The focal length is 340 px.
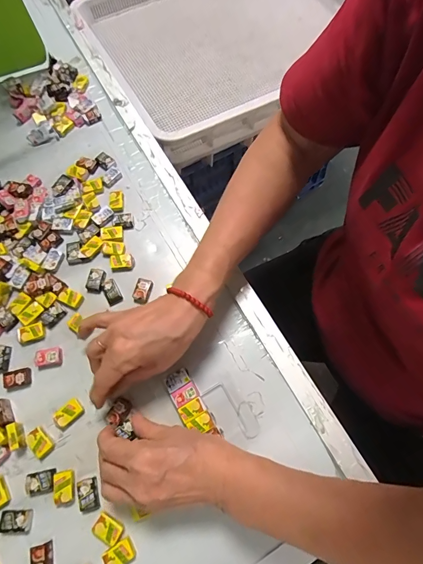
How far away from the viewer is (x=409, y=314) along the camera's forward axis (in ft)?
0.810

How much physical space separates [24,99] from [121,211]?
25.7 centimetres

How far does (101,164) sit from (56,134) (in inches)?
3.62

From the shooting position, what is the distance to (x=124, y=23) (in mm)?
855

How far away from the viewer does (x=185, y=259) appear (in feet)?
1.360

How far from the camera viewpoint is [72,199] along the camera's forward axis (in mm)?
433

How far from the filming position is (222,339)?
1.227 ft

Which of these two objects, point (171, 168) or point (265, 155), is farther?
point (171, 168)

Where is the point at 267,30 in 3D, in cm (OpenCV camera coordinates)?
(13.8, -62.5, 82.4)

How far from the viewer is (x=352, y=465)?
32.5 centimetres

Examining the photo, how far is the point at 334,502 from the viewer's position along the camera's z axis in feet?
0.790

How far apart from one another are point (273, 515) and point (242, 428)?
9.7 centimetres

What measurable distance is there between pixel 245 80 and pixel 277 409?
72.3 centimetres

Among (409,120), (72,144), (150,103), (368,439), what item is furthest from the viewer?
(150,103)

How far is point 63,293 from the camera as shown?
393mm

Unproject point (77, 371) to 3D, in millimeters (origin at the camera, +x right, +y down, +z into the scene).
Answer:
(-144, 96, 369)

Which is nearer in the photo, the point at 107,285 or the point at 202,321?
the point at 202,321

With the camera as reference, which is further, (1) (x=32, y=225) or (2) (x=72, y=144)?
(2) (x=72, y=144)

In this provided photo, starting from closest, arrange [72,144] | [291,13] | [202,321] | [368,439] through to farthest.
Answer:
1. [202,321]
2. [368,439]
3. [72,144]
4. [291,13]

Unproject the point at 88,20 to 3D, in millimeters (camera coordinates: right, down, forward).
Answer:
(-307, -655, 847)

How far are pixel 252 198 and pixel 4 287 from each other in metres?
0.291

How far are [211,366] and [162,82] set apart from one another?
25.22 inches

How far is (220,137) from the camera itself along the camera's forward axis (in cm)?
70.4
